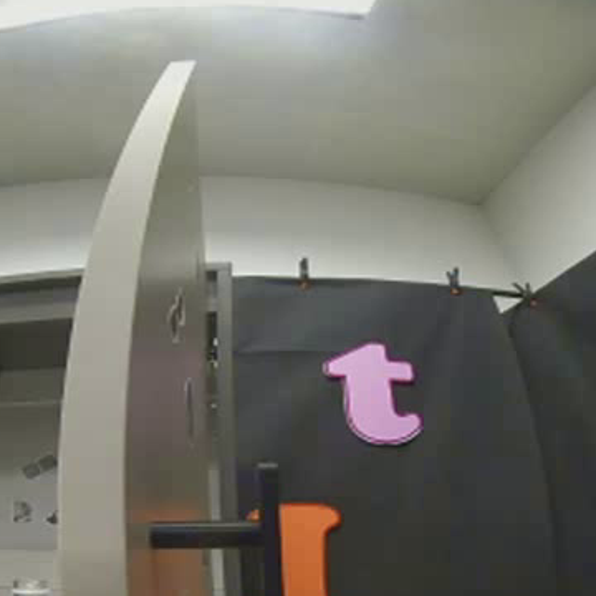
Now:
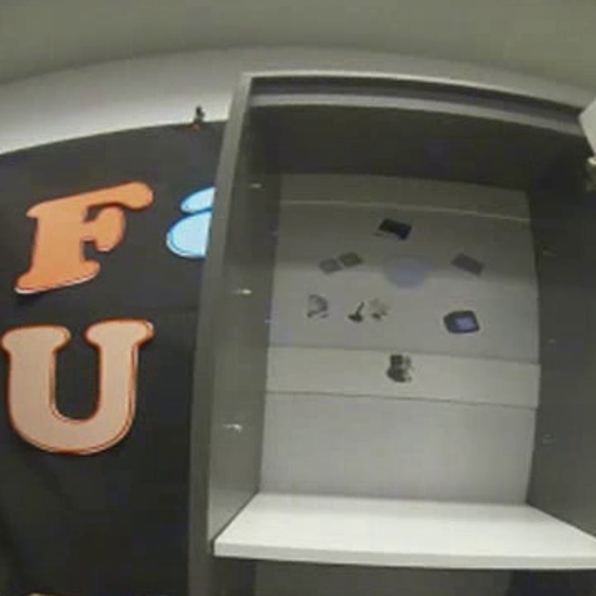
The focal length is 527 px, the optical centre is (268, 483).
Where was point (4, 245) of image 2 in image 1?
out of view
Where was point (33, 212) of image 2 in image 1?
out of view
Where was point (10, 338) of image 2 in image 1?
out of view
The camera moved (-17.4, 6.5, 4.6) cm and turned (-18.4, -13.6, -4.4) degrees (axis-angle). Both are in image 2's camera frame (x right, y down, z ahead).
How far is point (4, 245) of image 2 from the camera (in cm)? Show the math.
In image 1: out of view, so can't triangulate
Estimated depth ≈ 77.7 cm
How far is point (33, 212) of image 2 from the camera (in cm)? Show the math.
In image 1: out of view, so can't triangulate
Estimated depth ≈ 77.1 cm
